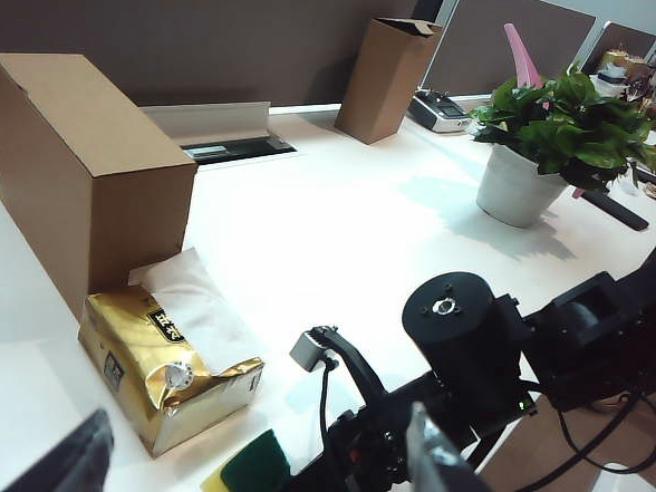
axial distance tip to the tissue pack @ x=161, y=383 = 21 cm
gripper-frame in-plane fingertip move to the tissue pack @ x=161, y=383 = Left 10 cm and down 21 cm
